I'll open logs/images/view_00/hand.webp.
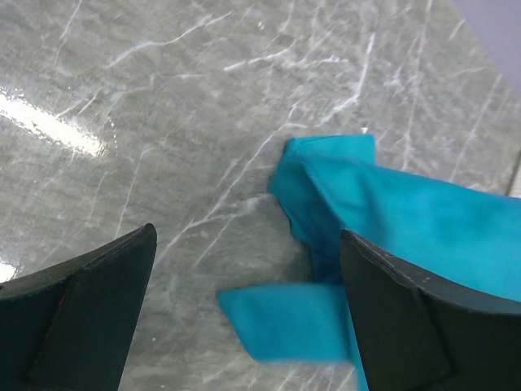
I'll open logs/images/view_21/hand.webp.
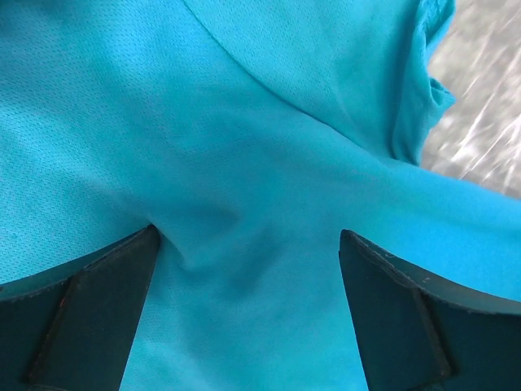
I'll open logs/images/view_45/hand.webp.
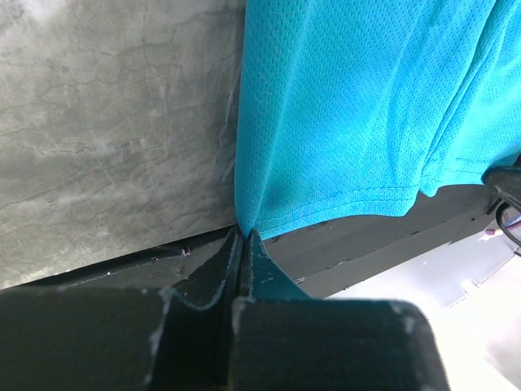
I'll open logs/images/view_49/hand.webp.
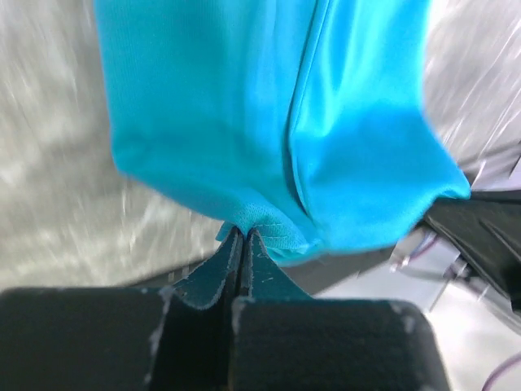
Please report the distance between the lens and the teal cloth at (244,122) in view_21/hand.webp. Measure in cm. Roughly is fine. 14 centimeters.
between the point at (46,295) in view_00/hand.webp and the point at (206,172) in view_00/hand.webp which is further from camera The point at (206,172) in view_00/hand.webp.
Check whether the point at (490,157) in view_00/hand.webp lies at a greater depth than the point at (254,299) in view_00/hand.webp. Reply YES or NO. YES.
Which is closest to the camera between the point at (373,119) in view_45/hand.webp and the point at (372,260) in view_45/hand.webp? The point at (373,119) in view_45/hand.webp.
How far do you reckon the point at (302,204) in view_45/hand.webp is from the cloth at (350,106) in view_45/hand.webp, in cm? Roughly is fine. 5 centimeters.
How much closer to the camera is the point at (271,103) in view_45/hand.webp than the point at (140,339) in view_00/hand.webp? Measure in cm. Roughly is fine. 17 centimeters.
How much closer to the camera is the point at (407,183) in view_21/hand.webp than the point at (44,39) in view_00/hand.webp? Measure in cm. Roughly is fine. 5 centimeters.
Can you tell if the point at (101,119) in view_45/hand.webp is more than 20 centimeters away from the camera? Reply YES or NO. NO.
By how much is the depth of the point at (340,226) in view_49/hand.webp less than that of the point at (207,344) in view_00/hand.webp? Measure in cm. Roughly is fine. 10 centimeters.
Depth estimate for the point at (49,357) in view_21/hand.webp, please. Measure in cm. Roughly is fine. 7 centimeters.
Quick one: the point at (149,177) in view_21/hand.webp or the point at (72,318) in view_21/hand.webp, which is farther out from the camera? The point at (149,177) in view_21/hand.webp.
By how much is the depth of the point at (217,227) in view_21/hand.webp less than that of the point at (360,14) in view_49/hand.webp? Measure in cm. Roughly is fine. 5 centimeters.
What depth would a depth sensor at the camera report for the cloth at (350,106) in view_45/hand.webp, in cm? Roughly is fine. 12 centimeters.
